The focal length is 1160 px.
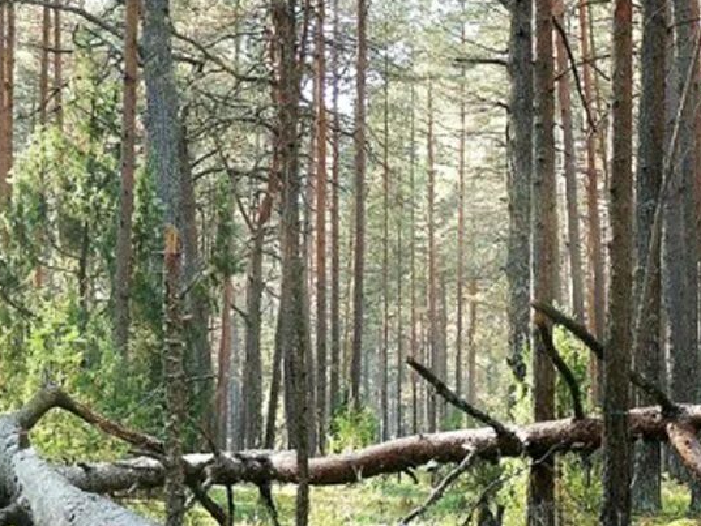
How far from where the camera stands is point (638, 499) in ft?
48.9

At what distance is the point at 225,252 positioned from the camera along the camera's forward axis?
1995cm

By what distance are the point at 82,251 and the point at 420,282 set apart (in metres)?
33.6

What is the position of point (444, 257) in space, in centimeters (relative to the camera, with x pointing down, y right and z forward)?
(-18, 374, 4604)

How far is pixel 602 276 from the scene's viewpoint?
2514cm

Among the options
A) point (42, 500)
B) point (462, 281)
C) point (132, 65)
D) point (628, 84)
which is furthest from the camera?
point (462, 281)

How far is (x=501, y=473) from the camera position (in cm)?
1085

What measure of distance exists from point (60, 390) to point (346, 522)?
3.84 m

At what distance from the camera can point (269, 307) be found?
5373 centimetres

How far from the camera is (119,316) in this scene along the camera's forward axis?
14264 mm

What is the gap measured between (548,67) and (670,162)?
1.53 metres

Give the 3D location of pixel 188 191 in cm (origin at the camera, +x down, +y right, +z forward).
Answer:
(-114, -260, 1931)

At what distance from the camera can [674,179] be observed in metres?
14.9

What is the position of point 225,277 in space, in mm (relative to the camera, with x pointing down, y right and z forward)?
(275, -2185, 20766)

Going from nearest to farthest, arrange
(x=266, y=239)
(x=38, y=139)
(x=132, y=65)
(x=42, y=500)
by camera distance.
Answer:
(x=42, y=500) < (x=132, y=65) < (x=38, y=139) < (x=266, y=239)

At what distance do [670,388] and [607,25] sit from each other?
13.4 m

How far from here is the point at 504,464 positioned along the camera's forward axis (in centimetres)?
1094

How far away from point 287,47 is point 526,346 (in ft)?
16.7

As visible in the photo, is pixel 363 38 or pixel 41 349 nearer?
pixel 41 349

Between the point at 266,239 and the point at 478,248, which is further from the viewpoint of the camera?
the point at 478,248

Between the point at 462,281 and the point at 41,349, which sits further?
the point at 462,281

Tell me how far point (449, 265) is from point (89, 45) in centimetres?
3621

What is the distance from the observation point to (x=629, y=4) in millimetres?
10170
